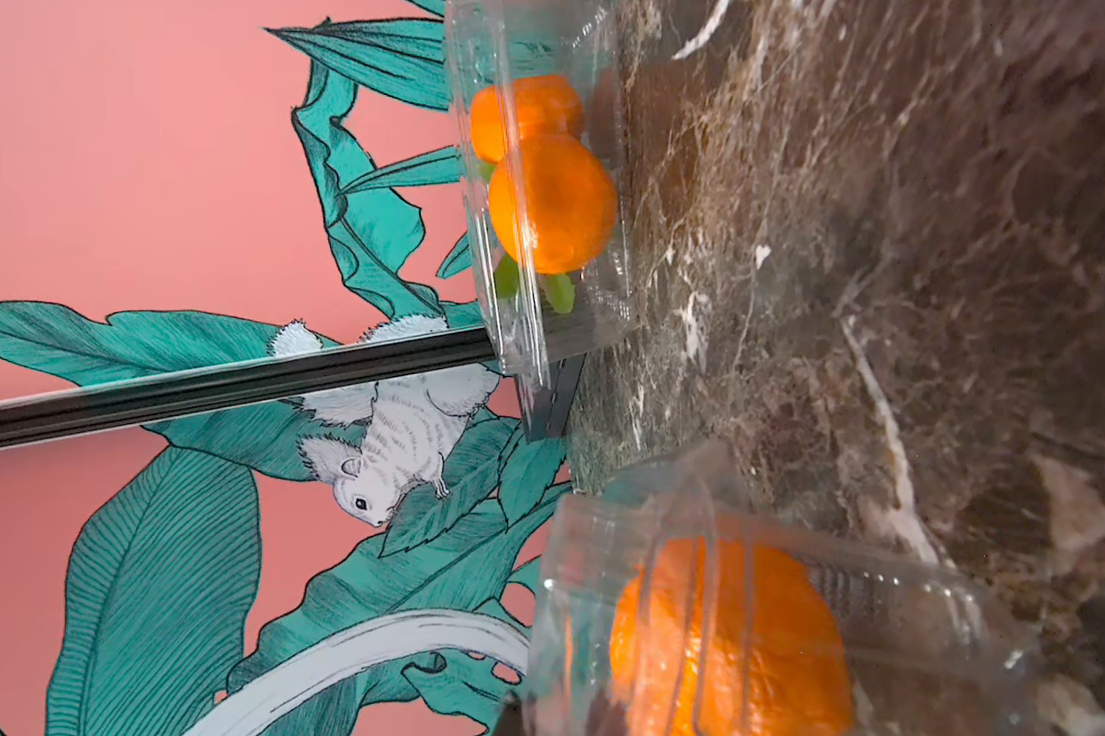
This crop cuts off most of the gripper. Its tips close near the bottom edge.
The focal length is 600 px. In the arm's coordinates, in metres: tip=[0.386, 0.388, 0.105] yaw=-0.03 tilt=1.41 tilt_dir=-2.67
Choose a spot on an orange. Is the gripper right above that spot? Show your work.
Orange: pixel (570, 188)
Going straight down, the gripper lands at: (1054, 620)
Offset right in the image ≈ -0.213 m
Offset up in the image ≈ -0.071 m (measured parallel to the ground, though from here the point appears above the landing spot)
Image right, in the arm's axes = (cos(yaw), sin(yaw)) = (cos(-0.03), sin(-0.03)) = (1.000, -0.030)
Image up, in the arm's axes = (-sin(yaw), cos(yaw)) = (0.030, 1.000)
Move = offset right * image right + offset up * image up = -0.213 * (1.000, -0.030) + (-0.071) * (0.030, 1.000) = (-0.215, -0.065) m
Goal = tip + move = (0.386, 0.388) + (-0.215, -0.065) = (0.171, 0.323) m
Distance to move = sqrt((-0.215)^2 + (-0.065)^2) = 0.225 m
Lined up (within 0.02 m)? 0.225 >= 0.02, so no
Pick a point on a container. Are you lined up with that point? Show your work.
Container: pixel (576, 322)
Going straight down, the gripper lands at: (1054, 620)
Offset right in the image ≈ -0.181 m
Offset up in the image ≈ -0.122 m (measured parallel to the ground, though from here the point appears above the landing spot)
Image right, in the arm's axes = (cos(yaw), sin(yaw)) = (cos(-0.03), sin(-0.03)) = (1.000, -0.030)
Image up, in the arm's axes = (-sin(yaw), cos(yaw)) = (0.030, 1.000)
Move = offset right * image right + offset up * image up = -0.181 * (1.000, -0.030) + (-0.122) * (0.030, 1.000) = (-0.185, -0.117) m
Goal = tip + move = (0.386, 0.388) + (-0.185, -0.117) = (0.201, 0.271) m
Distance to move = sqrt((-0.185)^2 + (-0.117)^2) = 0.219 m
Lined up (within 0.02 m)? 0.219 >= 0.02, so no
